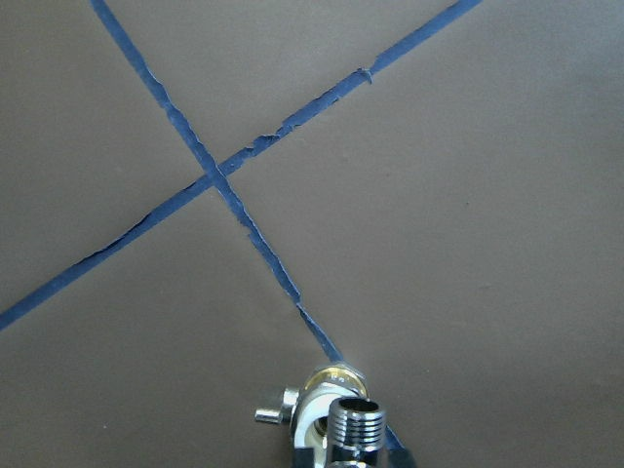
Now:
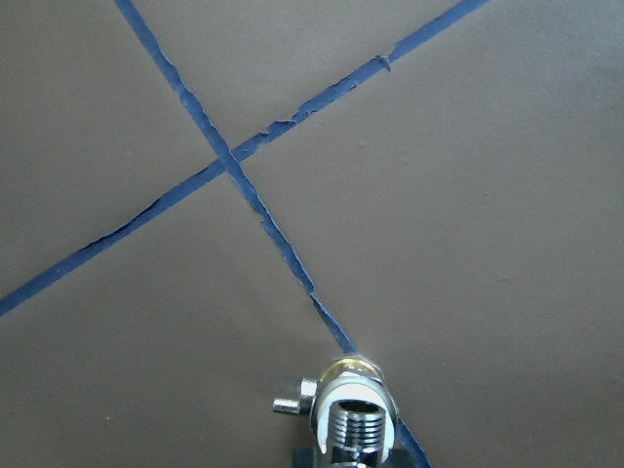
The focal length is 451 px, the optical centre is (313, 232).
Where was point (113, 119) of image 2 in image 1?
[103, 137]
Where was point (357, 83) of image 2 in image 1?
[339, 96]
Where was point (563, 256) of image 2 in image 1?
[544, 263]
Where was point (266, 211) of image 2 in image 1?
[253, 224]
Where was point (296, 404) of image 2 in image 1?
[277, 413]
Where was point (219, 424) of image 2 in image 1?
[211, 431]
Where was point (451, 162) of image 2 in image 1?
[433, 172]
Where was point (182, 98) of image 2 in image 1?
[170, 116]
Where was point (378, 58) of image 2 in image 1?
[360, 70]
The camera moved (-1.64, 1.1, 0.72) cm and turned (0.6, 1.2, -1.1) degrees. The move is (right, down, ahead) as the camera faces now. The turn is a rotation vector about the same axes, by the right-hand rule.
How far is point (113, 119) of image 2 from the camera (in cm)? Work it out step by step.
Same point in image 1: (103, 137)
Lens distortion: small
With the camera's turn undone = (103, 137) rotated by (-0.6, -1.2, 1.1) degrees = (94, 137)
Parallax in x = 94 - 113 = -19 px
Pixels from centre = 94 - 313 = -219 px
Depth = (focal length * move right - pixels from centre * move ahead) / parallax = (451 * (-1.64) - (-219) * 0.72) / (-19) = (-739.64 - (-157.68)) / (-19) = -581.96 / (-19) = 30.6 cm
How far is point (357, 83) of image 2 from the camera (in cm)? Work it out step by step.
Same point in image 1: (339, 96)
Lens distortion: small
With the camera's turn undone = (339, 96) rotated by (-0.6, -1.2, 1.1) degrees = (332, 102)
Parallax in x = 332 - 357 = -25 px
Pixels from centre = 332 - 313 = 19 px
Depth = (focal length * move right - pixels from centre * move ahead) / parallax = (451 * (-1.64) - 19 * 0.72) / (-25) = (-739.64 - 13.68) / (-25) = -753.32 / (-25) = 30.1 cm
